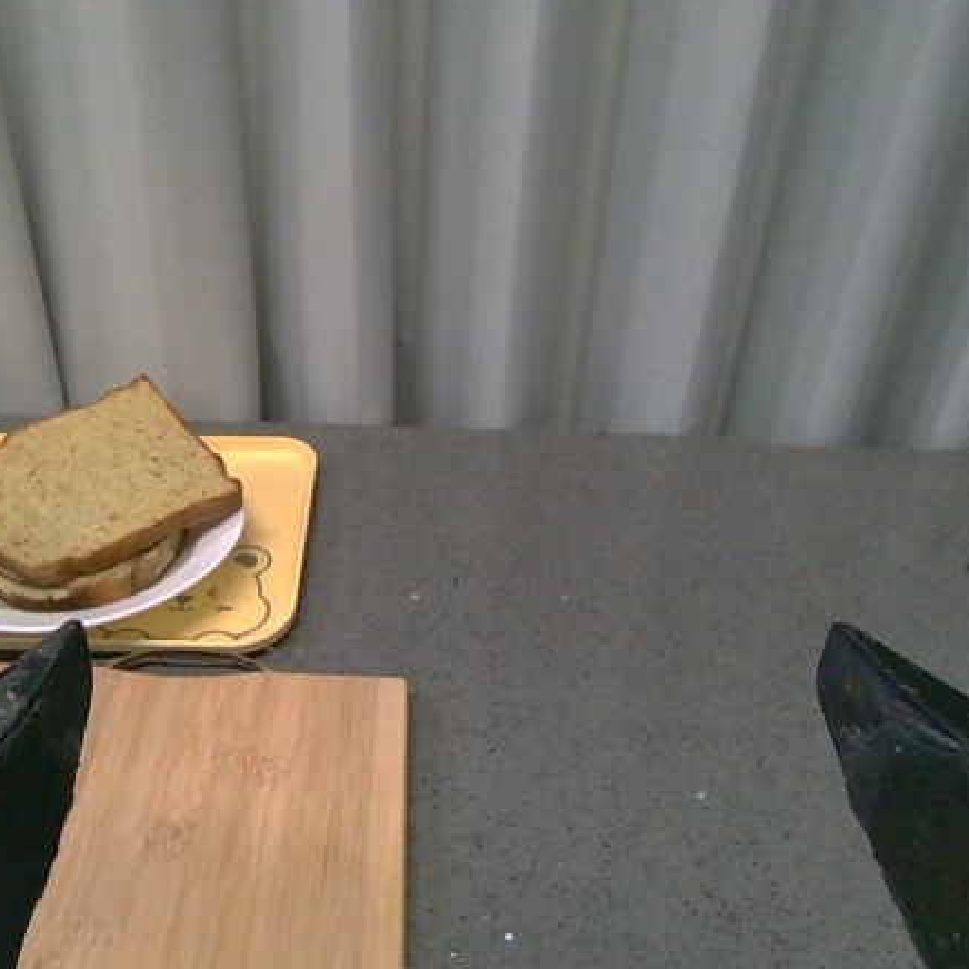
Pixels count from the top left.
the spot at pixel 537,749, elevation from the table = 0.0cm
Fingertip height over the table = 28.4cm
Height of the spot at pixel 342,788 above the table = 2.3cm
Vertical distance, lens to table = 35.4cm
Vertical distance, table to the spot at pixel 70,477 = 8.2cm
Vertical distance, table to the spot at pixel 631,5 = 31.0cm
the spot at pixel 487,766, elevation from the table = 0.0cm
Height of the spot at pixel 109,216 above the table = 17.2cm
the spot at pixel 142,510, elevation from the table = 7.4cm
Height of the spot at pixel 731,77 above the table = 26.9cm
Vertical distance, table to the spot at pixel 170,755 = 1.6cm
